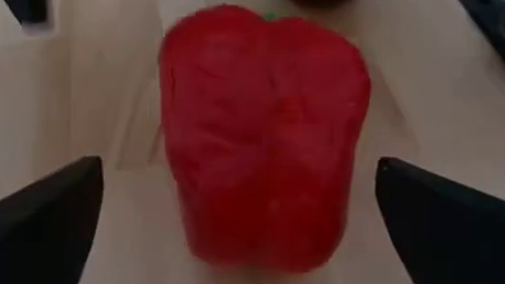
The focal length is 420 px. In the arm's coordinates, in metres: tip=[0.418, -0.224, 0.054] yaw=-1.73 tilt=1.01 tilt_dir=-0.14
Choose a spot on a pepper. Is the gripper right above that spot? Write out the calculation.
Pepper: pixel (264, 129)
Going straight down, the gripper lands at: (246, 179)
Offset right in the picture ≈ 0.004 m
Offset up in the picture ≈ 0.009 m
Picture right, in the arm's axes = (cos(yaw), sin(yaw)) = (cos(-1.73), sin(-1.73)) = (-0.159, -0.987)
Picture up, in the arm's axes = (-sin(yaw), cos(yaw)) = (0.987, -0.159)
Move = offset right × picture right + offset up × picture up = 0.004 × (-0.159, -0.987) + 0.009 × (0.987, -0.159) = (0.008, -0.005) m
Target = tip + move = (0.418, -0.224) + (0.008, -0.005) = (0.426, -0.229) m
Length of the move = √(0.008² + (-0.005)²) = 0.009 m
Lined up (within 0.02 m)? 0.009 < 0.02, so yes
